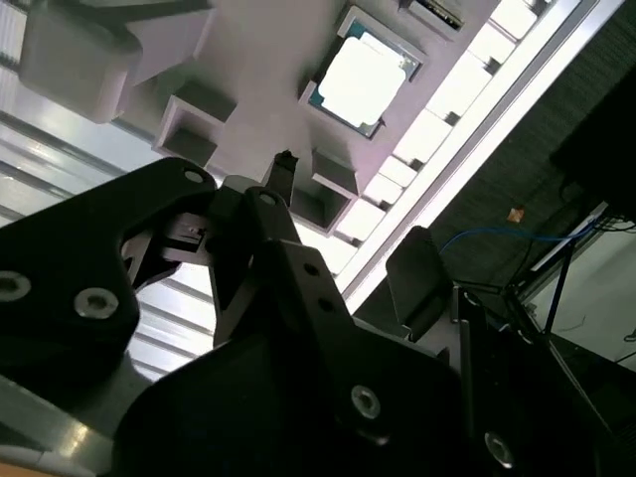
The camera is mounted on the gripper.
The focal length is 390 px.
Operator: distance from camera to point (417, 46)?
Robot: It's 23.9 centimeters away.
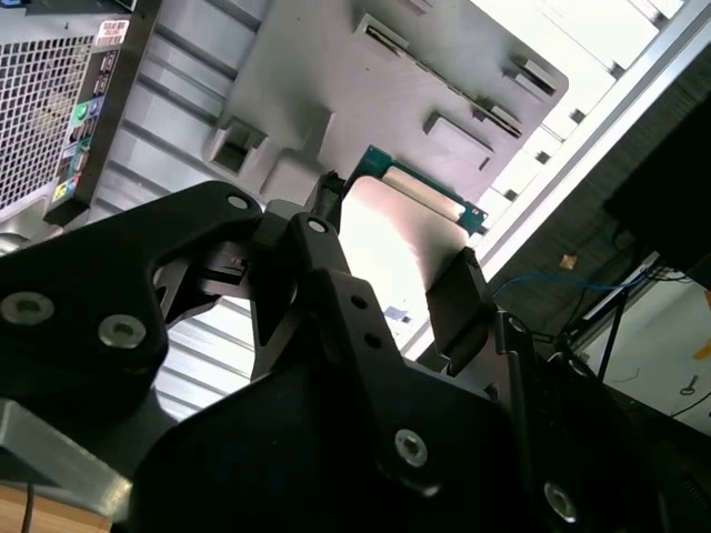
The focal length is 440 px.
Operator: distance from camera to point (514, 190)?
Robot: It's 37.7 centimeters away.
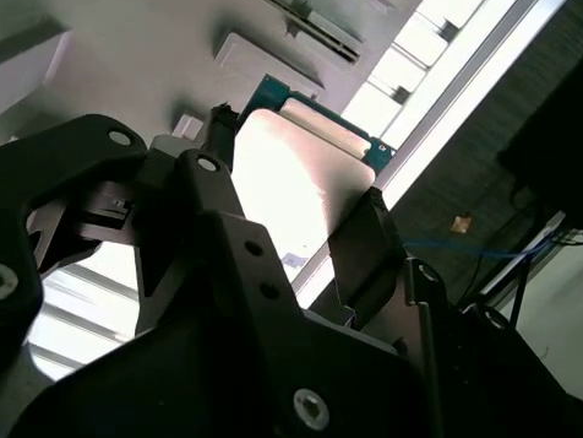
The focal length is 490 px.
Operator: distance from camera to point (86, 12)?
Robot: It's 22.4 centimeters away.
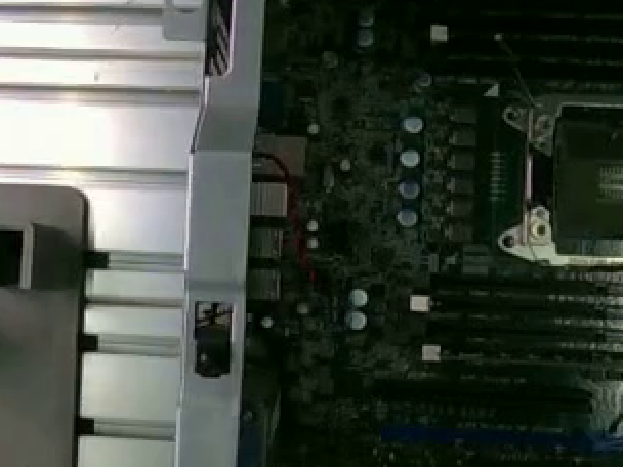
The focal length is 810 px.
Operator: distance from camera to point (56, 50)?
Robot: It's 38.7 centimeters away.
